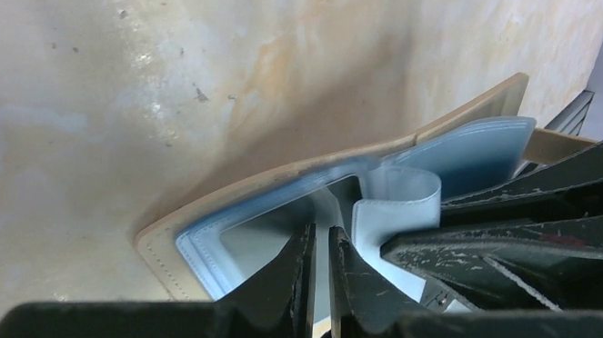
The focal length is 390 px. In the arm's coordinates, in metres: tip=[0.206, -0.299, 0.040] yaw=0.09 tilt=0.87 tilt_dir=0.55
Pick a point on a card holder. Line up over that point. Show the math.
Card holder: pixel (373, 194)
Going straight down, the gripper lands at: (313, 233)
Offset right in the image ≈ 0.021 m
Offset up in the image ≈ 0.012 m
Image right, in the arm's axes = (cos(yaw), sin(yaw)) = (cos(0.09), sin(0.09)) = (0.996, 0.090)
Image up, in the arm's axes = (-sin(yaw), cos(yaw)) = (-0.090, 0.996)
Move = offset right * image right + offset up * image up = 0.021 * (0.996, 0.090) + 0.012 * (-0.090, 0.996) = (0.020, 0.014) m
Goal = tip + move = (0.206, -0.299) + (0.020, 0.014) = (0.226, -0.285) m
Distance to move = sqrt(0.020^2 + 0.014^2) = 0.024 m
Lined up before the move (within 0.02 m)? 0.024 >= 0.02, so no
